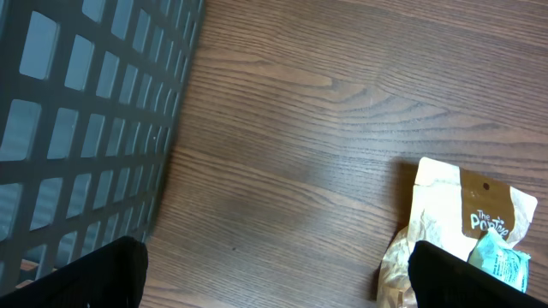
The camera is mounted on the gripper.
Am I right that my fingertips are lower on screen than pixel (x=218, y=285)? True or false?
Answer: False.
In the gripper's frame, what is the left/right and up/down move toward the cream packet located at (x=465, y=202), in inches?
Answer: Move the gripper 7.0 in right and 3.2 in down.
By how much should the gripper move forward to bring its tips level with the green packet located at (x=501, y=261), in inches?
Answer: 4.0 in in the pointing direction.
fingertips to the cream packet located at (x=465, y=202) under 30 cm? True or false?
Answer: True
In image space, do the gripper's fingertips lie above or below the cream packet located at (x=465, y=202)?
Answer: In the photo, the gripper's fingertips are below the cream packet located at (x=465, y=202).
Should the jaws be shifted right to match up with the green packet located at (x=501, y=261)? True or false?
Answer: True
